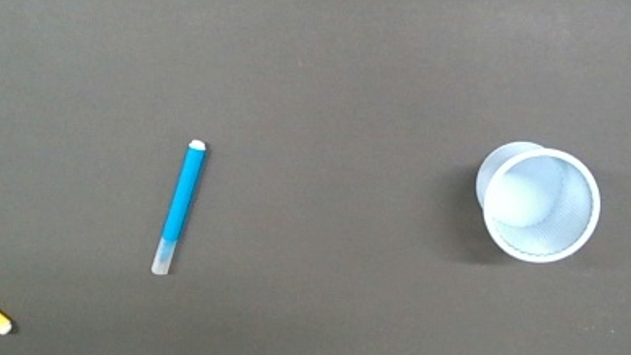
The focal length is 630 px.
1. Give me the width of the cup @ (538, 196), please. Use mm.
94 mm
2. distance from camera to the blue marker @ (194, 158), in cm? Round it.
57 cm
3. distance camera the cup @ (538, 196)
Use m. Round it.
0.55 m
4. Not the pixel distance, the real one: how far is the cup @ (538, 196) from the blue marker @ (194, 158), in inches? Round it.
12 in
